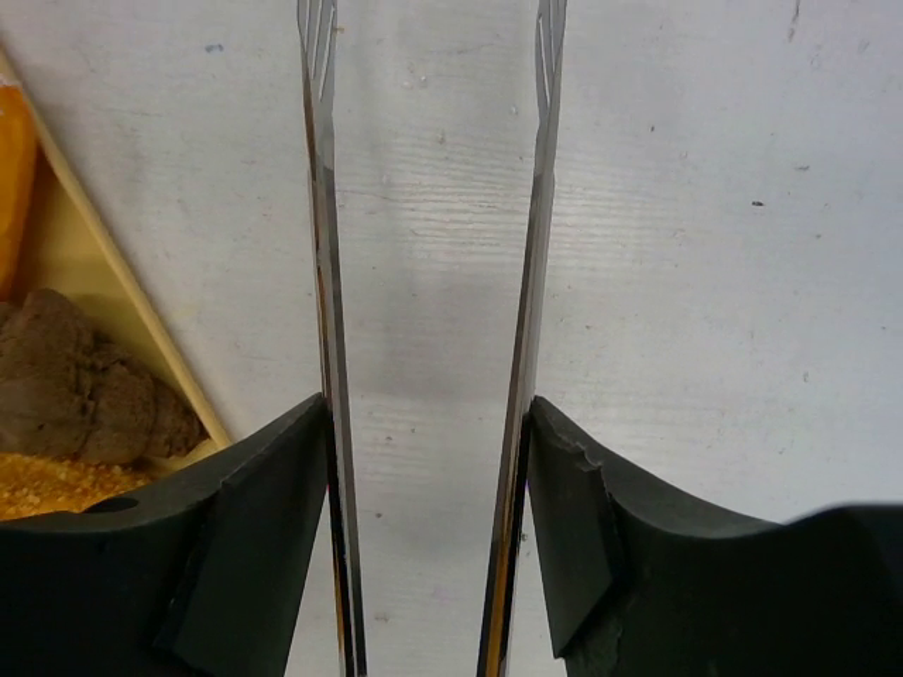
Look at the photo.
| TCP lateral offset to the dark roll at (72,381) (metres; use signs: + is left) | +0.116 |
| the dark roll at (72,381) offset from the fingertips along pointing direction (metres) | 0.020 |
